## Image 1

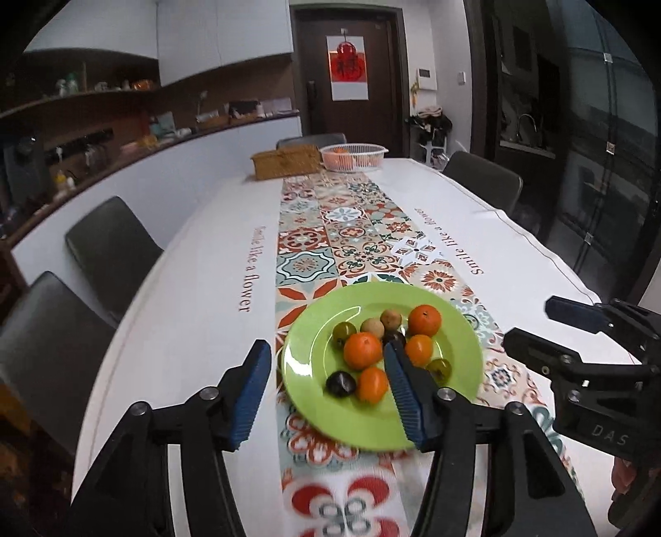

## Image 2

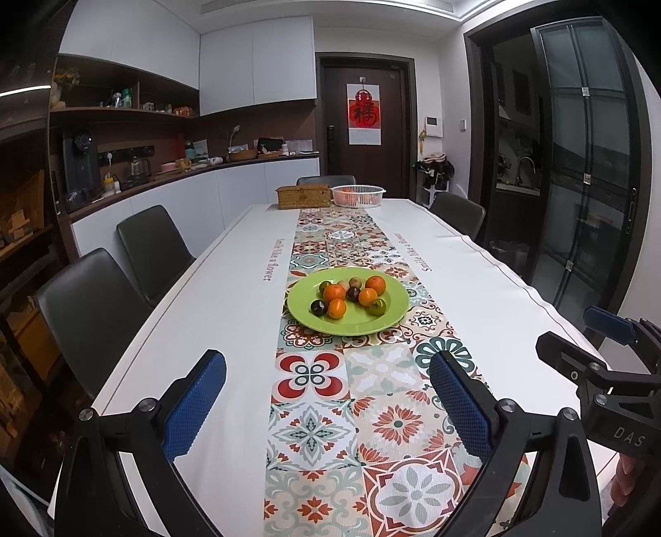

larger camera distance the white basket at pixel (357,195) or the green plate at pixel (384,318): The white basket.
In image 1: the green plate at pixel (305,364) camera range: 259mm.
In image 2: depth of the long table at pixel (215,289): 542mm.
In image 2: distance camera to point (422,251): 683mm.
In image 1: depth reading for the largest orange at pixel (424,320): 268mm.
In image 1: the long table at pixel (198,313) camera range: 355mm.
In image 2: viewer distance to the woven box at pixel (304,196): 1168mm.
